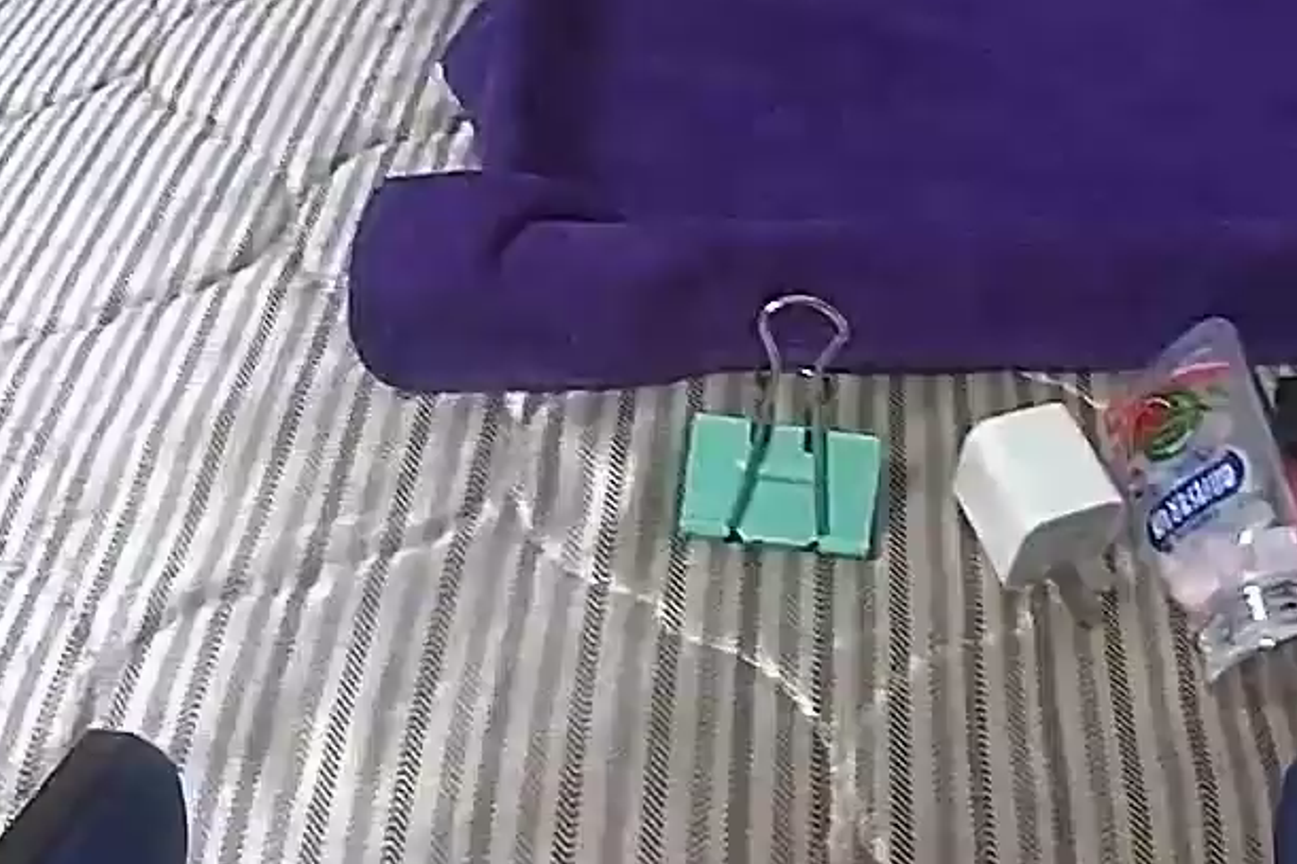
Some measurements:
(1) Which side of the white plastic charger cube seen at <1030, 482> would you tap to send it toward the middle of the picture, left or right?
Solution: Right.
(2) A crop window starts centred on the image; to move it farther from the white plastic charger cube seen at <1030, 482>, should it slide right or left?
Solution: Left.
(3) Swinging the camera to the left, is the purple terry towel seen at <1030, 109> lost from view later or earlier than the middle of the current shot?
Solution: Earlier.
